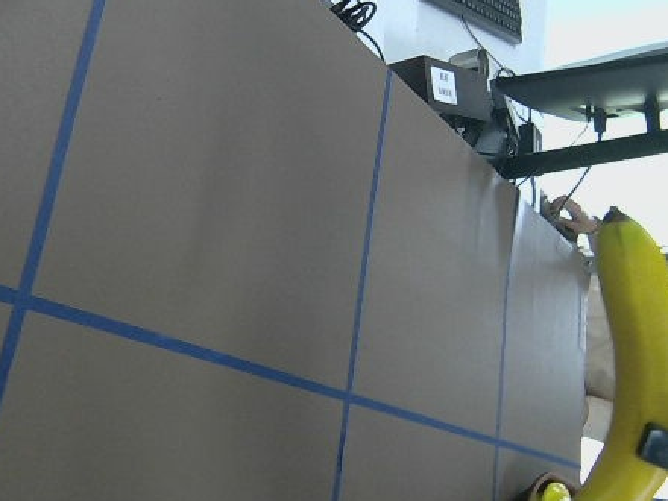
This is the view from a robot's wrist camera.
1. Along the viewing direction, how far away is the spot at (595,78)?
around 102.7 centimetres
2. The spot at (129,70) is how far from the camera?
around 53.6 centimetres
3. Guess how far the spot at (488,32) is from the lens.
around 142.0 centimetres
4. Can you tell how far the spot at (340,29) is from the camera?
around 78.8 centimetres
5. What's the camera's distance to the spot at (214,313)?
around 59.7 centimetres
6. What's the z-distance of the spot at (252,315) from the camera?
around 63.7 centimetres
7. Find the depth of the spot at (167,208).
around 56.1 centimetres
